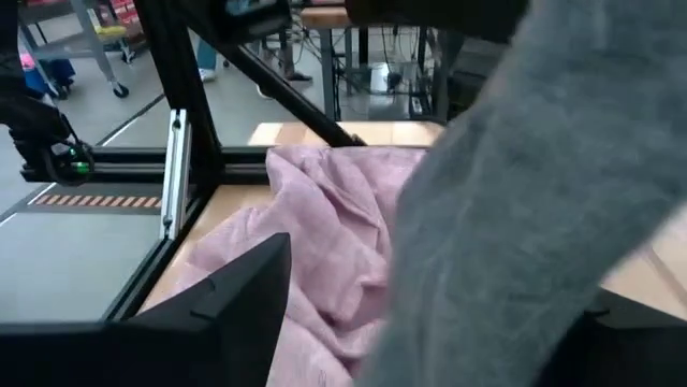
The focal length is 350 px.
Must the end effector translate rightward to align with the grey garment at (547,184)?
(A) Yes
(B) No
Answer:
A
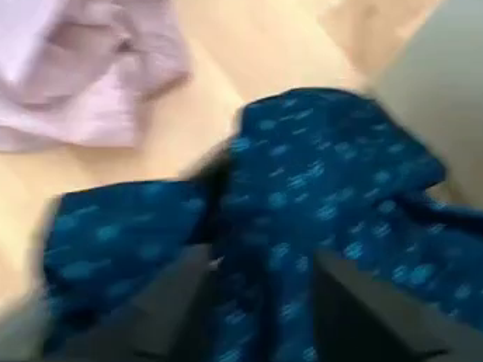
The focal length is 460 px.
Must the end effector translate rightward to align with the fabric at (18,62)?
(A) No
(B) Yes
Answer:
A
